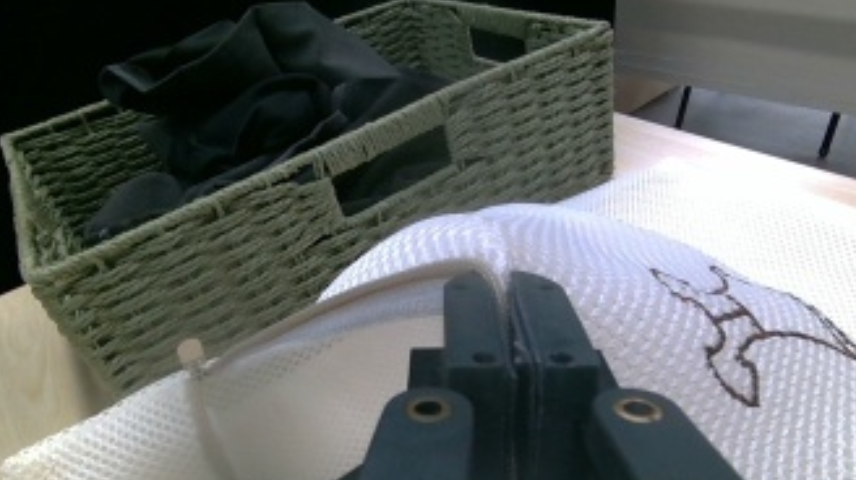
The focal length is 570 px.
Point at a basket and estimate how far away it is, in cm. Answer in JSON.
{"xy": [202, 277], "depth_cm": 28.9}
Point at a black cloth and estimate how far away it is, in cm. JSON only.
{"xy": [275, 82], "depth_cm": 33.8}
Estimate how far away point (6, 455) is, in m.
0.327
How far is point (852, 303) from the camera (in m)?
0.300
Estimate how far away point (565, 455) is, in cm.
7.8
